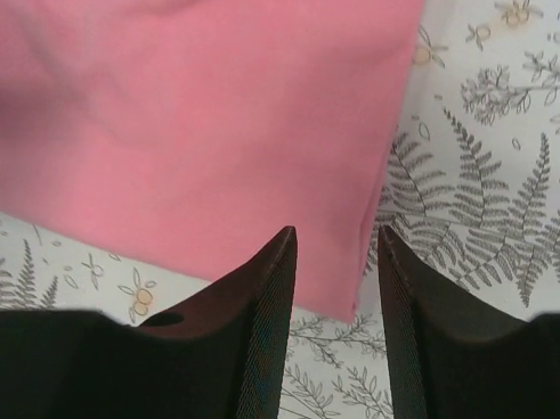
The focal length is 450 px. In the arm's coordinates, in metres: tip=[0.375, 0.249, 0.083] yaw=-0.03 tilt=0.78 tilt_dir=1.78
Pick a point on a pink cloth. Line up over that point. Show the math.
Pink cloth: at (199, 58)
Going straight down, the gripper lands at: (367, 203)
Offset right in the image ≈ -0.081 m
Offset up in the image ≈ 0.068 m
Image right, in the arm's axes = (cos(yaw), sin(yaw)) = (cos(-0.03), sin(-0.03)) = (1.000, -0.030)
Image up, in the arm's axes = (-sin(yaw), cos(yaw)) = (0.030, 1.000)
Move = offset right · image right + offset up · image up = -0.081 · (1.000, -0.030) + 0.068 · (0.030, 1.000) = (-0.079, 0.070) m
Target = tip + move = (0.375, 0.249) + (-0.079, 0.070) = (0.296, 0.319) m
Distance to move = √((-0.079)² + 0.070²) = 0.106 m
Already lined up (within 0.02 m)? 0.106 ≥ 0.02, so no
